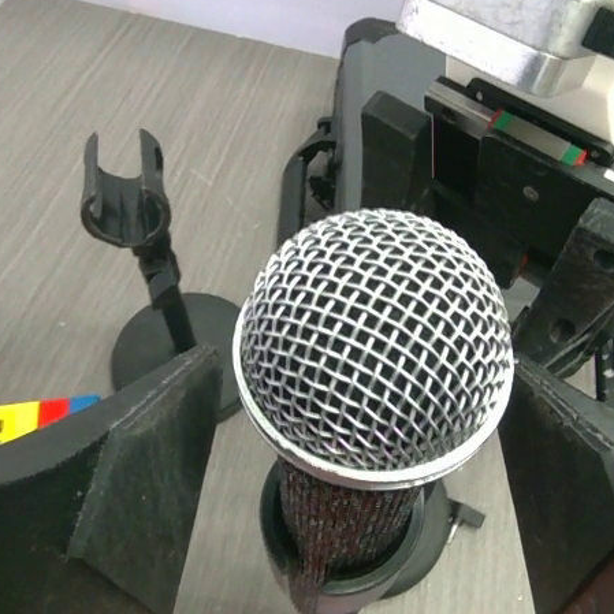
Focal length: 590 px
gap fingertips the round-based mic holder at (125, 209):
7.0 inches
